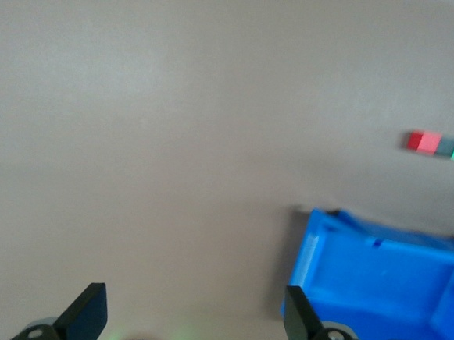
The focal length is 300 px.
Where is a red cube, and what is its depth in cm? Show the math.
Position in the image: (423, 141)
Edge pixels: (421, 153), (426, 131)
Size in pixels = √((426 − 421)² + (153 − 131)²) = 23 px
Real size ≈ 4.1 cm
Distance = focal length × real size ÷ size in pixels = 300 × 4.1 ÷ 23 = 53.5 cm
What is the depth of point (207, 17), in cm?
55.5
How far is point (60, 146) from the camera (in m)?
0.621
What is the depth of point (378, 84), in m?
0.576
